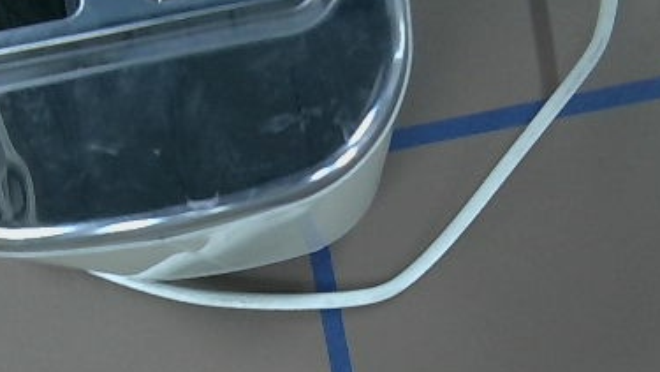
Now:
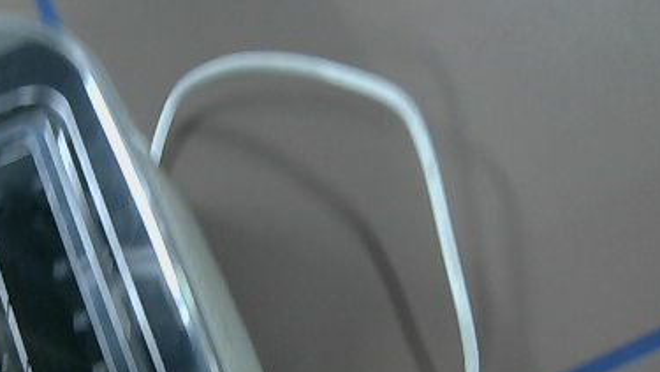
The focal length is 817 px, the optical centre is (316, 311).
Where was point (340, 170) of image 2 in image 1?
out of view
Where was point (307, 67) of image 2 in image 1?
out of view
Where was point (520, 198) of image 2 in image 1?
out of view
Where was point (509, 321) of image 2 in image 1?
out of view
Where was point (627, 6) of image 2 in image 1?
out of view
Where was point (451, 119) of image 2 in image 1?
out of view
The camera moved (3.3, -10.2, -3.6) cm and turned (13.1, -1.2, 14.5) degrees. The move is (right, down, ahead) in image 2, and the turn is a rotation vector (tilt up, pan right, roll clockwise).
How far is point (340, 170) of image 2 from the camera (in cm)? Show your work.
Same point in image 1: out of view, so can't triangulate
Depth by eye ≈ 49.3 cm
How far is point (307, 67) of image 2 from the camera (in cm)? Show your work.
Same point in image 1: out of view, so can't triangulate
Depth by eye ≈ 51.2 cm
